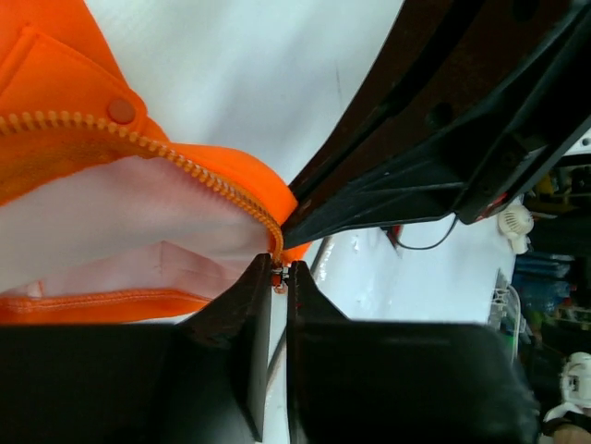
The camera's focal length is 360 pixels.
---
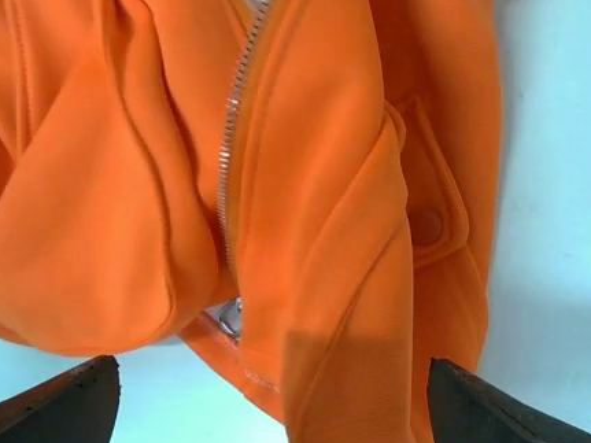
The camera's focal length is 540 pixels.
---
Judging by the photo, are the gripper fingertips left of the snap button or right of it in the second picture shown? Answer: left
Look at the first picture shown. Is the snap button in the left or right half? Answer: left
